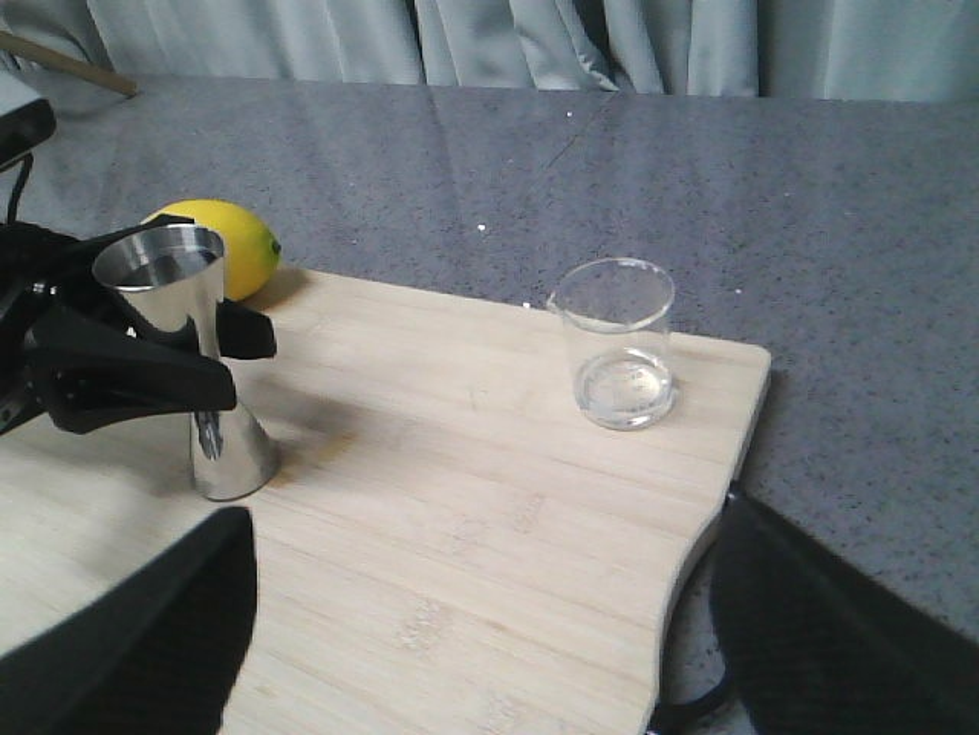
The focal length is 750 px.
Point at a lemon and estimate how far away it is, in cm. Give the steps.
Pixel: (253, 248)
Endpoints: (181, 201), (267, 279)
Apparent size = sqrt((267 - 181)^2 + (279 - 201)^2) = 116 px
Real size ≈ 6.5 cm
Distance from the camera = focal length * real size / apparent size = 750 * 6.5 / 116 = 42.0 cm
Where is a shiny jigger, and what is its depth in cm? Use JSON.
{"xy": [164, 271], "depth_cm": 29.9}
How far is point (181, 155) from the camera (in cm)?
72.0
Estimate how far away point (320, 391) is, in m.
0.387
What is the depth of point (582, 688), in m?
0.248
